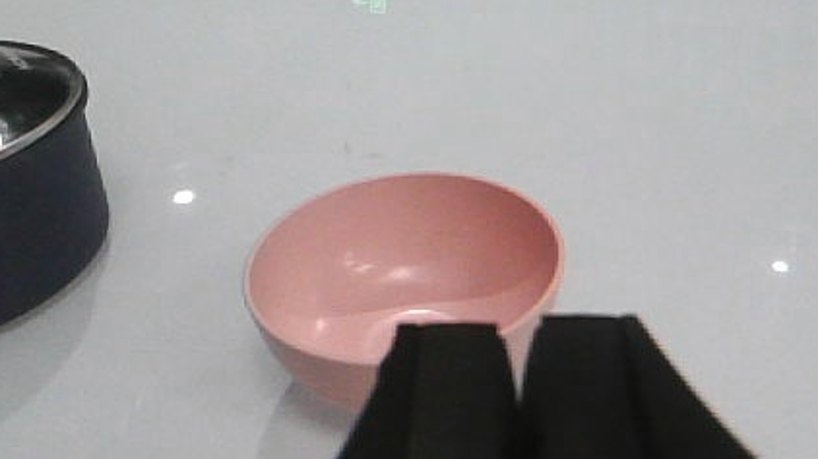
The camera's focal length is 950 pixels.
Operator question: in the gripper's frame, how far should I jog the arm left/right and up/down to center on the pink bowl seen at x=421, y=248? Shift 1.6 in left and 5.6 in down.
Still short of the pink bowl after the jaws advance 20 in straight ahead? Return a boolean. False
